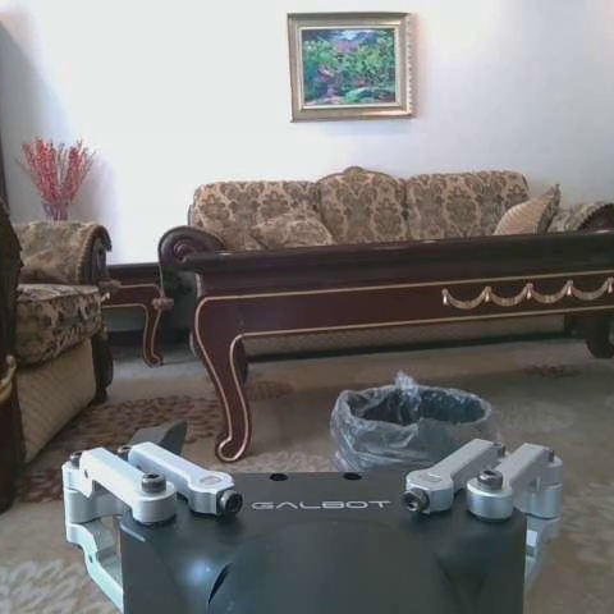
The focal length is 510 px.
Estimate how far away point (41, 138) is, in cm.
305.8
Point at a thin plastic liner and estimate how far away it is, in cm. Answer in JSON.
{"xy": [376, 431], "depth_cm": 64.5}
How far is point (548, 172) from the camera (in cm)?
333.4
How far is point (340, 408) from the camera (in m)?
0.71
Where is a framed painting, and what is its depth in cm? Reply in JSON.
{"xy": [351, 58], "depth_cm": 315.2}
